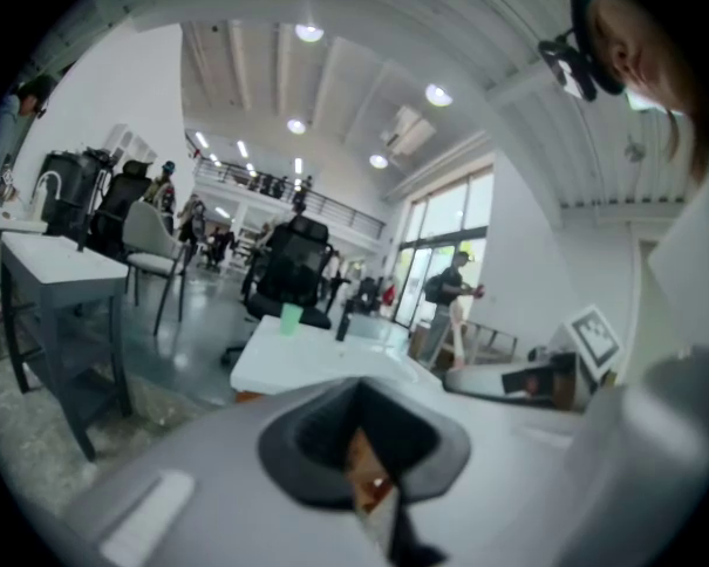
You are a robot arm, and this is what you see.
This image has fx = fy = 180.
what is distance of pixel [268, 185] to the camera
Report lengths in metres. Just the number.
5.39
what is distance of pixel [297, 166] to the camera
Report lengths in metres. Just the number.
5.63
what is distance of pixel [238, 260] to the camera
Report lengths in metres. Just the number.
5.06
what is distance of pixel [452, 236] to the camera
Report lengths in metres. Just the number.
3.82
